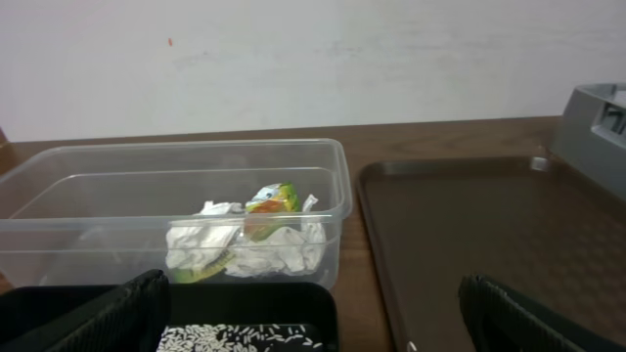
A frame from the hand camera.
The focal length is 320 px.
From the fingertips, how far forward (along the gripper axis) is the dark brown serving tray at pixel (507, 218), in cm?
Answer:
23.7
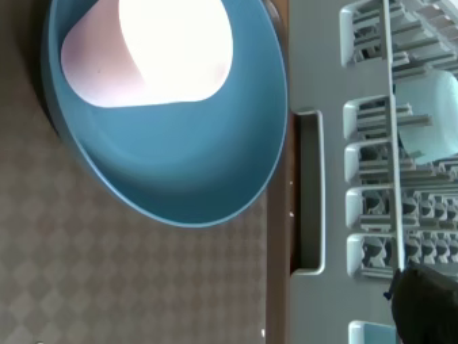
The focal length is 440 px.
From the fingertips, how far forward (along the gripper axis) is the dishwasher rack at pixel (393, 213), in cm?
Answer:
22.2
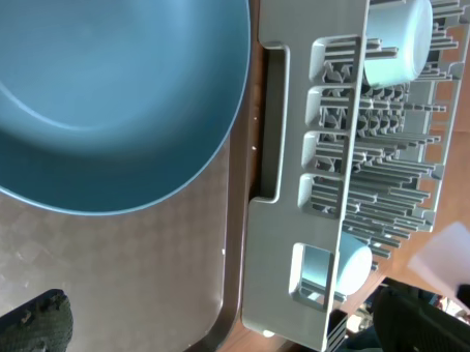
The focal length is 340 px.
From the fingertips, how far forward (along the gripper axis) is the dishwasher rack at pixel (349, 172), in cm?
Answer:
19.8
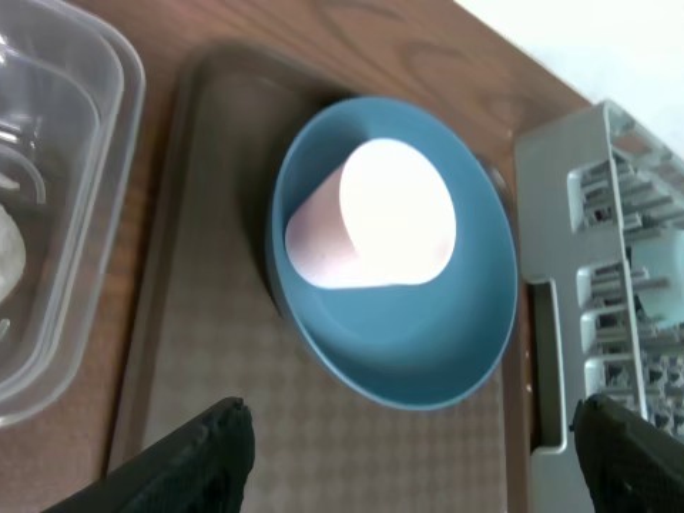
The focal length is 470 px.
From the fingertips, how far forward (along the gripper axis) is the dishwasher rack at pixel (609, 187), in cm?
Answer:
32.7
